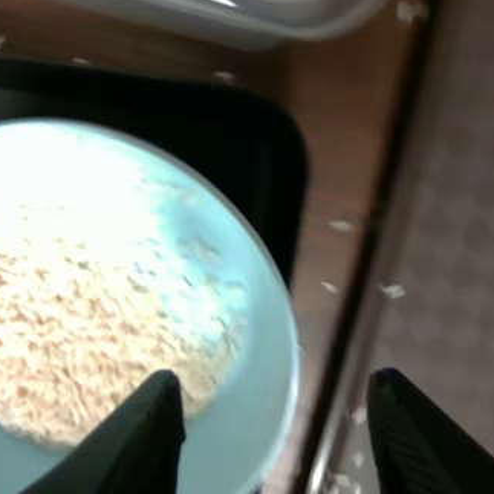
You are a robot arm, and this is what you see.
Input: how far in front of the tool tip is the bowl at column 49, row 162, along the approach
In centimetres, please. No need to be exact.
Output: about 6cm
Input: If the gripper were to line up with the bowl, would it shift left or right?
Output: left
